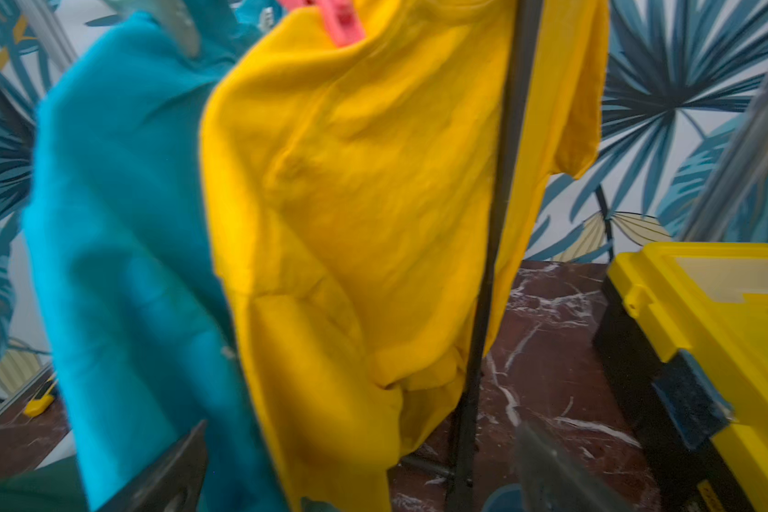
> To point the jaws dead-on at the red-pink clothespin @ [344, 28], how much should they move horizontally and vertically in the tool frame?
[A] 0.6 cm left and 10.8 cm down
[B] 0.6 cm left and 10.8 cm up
B
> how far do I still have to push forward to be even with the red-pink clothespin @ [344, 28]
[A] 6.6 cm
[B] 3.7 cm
A
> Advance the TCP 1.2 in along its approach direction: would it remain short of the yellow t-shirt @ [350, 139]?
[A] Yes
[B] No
A
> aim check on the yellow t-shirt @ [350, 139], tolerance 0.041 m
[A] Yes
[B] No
B
